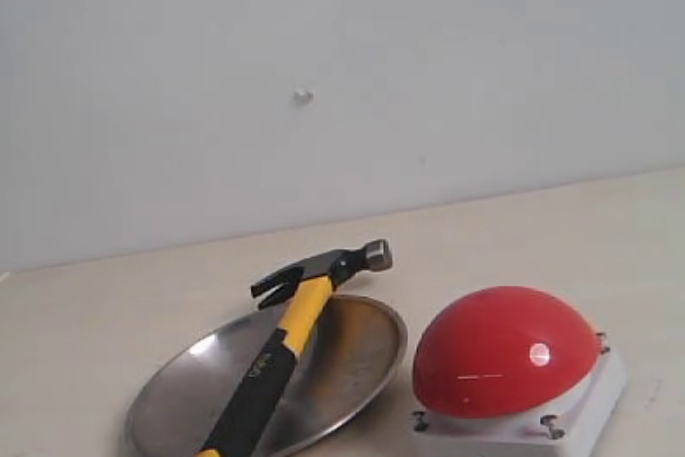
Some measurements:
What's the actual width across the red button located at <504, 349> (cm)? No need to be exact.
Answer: Maybe 9 cm.
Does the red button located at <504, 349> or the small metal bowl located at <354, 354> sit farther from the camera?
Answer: The small metal bowl is more distant.
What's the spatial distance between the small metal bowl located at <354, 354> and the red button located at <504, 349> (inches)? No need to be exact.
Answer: 7 in
